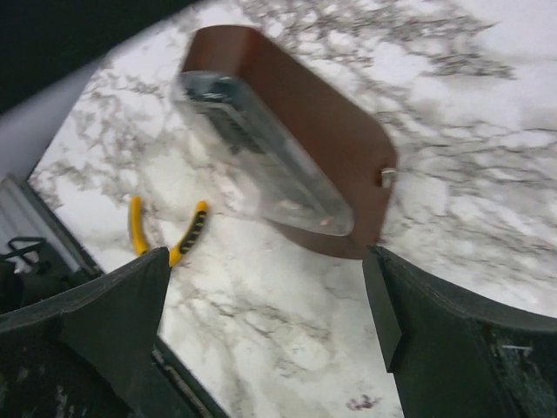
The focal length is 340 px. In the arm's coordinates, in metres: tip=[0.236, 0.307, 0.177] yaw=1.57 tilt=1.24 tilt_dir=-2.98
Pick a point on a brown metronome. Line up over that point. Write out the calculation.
Brown metronome: pixel (310, 160)
Where the gripper would land: (355, 291)
Error right in the picture ≈ 0.014 m, after correcting for the viewing angle (in raw pixels, the point is left of the landing spot)
Error up in the picture ≈ 0.053 m
Picture right, in the arm's axes = (cos(yaw), sin(yaw)) = (cos(1.57), sin(1.57)) = (0.001, 1.000)
Picture up, in the arm's axes = (-sin(yaw), cos(yaw)) = (-1.000, 0.001)
Move = error right × picture right + error up × picture up = 0.014 × (0.001, 1.000) + 0.053 × (-1.000, 0.001) = (-0.053, 0.014) m
Target = tip + move = (0.236, 0.307) + (-0.053, 0.014) = (0.183, 0.321) m
Distance to move = √((-0.053)² + 0.014²) = 0.055 m
Lined up before the move (within 0.02 m)? 0.055 ≥ 0.02, so no
